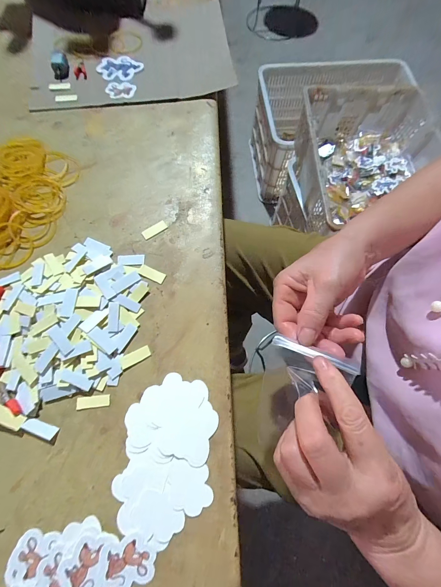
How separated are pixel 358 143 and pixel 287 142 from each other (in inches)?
8.84

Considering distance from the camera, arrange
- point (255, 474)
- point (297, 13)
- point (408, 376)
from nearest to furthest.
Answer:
point (408, 376)
point (255, 474)
point (297, 13)

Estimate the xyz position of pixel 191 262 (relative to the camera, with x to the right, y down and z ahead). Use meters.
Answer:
(-0.031, -0.032, 0.274)

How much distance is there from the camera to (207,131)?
0.335 metres

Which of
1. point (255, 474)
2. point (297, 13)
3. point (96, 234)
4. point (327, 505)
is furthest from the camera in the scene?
point (297, 13)

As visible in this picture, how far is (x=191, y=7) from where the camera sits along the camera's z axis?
0.423 m

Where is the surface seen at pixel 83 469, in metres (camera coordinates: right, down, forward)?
(-0.113, 0.144, 0.213)

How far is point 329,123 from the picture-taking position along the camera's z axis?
0.849m

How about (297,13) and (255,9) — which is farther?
(297,13)

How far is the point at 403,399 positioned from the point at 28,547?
1.082 feet

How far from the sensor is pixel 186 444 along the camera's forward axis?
217 mm

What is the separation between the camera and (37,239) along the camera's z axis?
0.914 feet

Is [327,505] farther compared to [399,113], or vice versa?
[399,113]

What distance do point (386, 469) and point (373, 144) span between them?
3.109ft

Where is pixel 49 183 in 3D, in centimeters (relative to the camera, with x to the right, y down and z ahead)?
(-19.6, -12.7, 29.8)

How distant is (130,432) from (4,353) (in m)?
0.136

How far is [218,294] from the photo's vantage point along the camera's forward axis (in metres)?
0.261

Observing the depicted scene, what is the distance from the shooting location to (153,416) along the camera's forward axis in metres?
0.224

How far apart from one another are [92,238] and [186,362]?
16.8 cm

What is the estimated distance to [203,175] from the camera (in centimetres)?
31.2

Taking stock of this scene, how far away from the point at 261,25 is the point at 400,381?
6.974ft

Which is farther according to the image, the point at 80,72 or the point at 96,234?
the point at 80,72

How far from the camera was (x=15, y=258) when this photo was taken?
10.64 inches
